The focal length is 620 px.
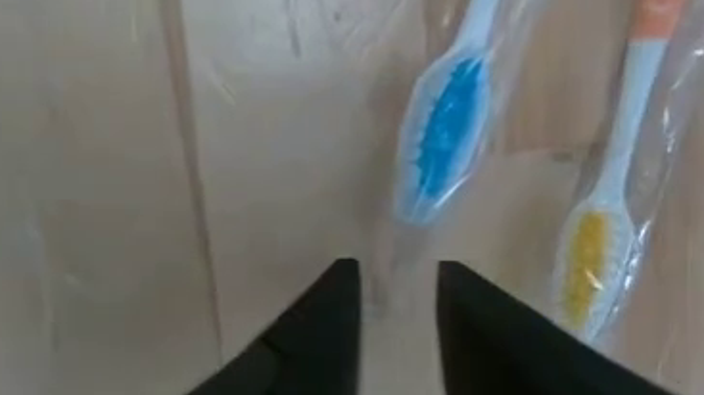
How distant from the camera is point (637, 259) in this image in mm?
143

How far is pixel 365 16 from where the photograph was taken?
0.109 metres

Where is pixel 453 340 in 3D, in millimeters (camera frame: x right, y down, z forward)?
(15, 21, 91)

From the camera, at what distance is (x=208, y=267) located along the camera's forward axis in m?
0.106

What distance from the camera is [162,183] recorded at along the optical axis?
0.331 ft

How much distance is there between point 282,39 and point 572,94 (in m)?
0.062

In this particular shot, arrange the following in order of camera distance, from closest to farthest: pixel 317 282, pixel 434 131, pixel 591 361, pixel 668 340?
pixel 591 361 → pixel 317 282 → pixel 434 131 → pixel 668 340

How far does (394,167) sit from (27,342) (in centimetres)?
6.8

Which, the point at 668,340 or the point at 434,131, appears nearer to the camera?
the point at 434,131

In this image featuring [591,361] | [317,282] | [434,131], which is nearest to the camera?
[591,361]

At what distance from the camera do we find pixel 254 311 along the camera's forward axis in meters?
0.111

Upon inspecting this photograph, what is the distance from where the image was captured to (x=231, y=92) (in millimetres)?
103

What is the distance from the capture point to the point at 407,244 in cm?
12.0

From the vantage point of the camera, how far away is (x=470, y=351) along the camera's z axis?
8.3 cm

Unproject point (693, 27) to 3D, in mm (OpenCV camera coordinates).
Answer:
(76, -38, 138)

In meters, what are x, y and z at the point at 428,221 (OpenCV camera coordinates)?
(0.015, 0.005, 0.121)

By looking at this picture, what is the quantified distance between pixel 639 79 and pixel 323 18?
0.235 ft

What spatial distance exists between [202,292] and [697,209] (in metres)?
0.115

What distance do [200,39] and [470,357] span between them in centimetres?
6.4

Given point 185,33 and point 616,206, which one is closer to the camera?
point 185,33

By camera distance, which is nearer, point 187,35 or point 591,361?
point 591,361

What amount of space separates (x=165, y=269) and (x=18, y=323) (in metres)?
0.024

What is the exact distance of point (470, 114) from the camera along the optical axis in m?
0.116
